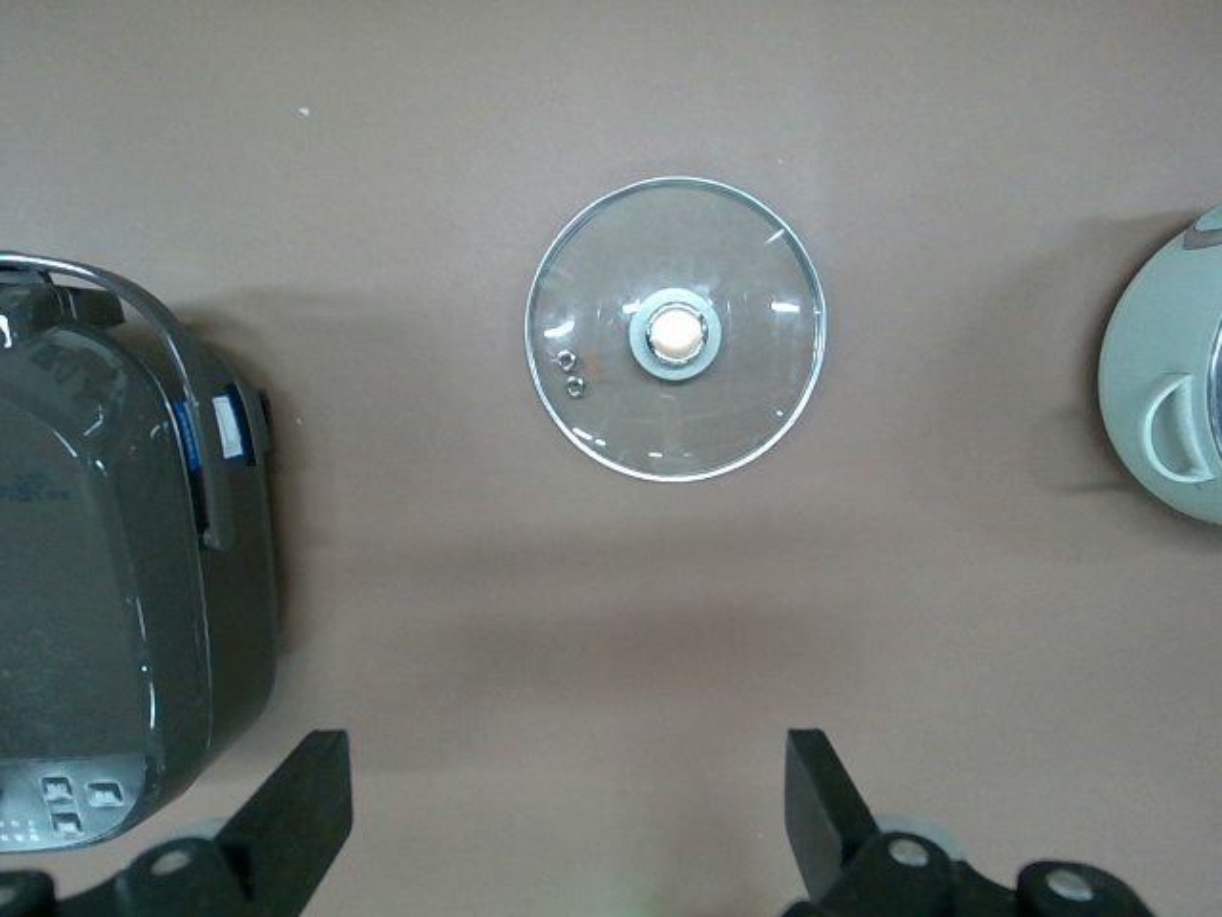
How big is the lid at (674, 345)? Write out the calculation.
Real size ≈ 23.8 cm
Edges: (674, 178), (674, 480)
Apparent size = 480 - 178 = 302 px
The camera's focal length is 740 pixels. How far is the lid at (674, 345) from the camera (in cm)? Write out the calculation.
Distance from the camera = focal length × real size / apparent size = 740 × 23.8 / 302 = 58.3 cm
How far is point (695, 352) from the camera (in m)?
0.578
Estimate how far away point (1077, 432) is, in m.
0.594
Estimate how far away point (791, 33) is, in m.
0.557
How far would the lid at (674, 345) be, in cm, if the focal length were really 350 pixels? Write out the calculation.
Distance from the camera = focal length × real size / apparent size = 350 × 23.8 / 302 = 27.6 cm
